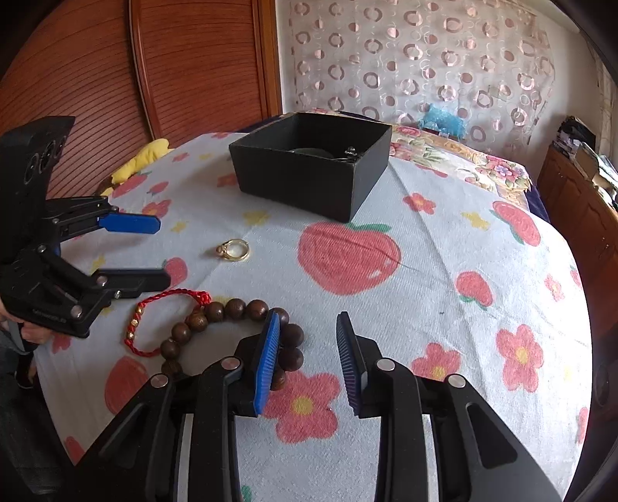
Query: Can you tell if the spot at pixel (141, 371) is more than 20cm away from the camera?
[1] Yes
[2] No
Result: [2] No
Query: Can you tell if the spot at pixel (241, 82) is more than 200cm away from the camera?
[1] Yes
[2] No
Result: [2] No
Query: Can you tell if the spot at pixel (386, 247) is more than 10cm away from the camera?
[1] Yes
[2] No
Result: [1] Yes
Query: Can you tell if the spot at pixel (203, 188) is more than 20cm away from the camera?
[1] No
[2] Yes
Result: [2] Yes
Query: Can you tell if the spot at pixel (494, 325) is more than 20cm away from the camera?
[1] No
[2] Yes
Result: [1] No
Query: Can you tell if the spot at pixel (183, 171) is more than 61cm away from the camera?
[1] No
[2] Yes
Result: [1] No
